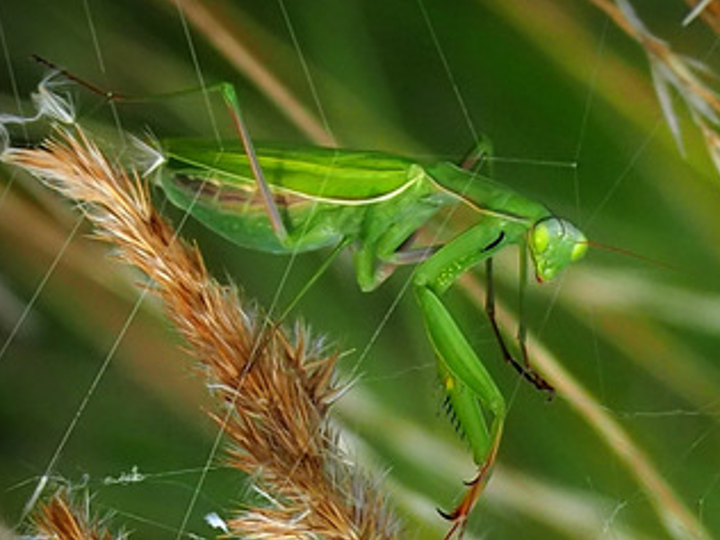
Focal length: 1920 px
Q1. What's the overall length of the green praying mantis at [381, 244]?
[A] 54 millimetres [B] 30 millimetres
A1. A

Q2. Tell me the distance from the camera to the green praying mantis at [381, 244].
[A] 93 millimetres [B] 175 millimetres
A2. B

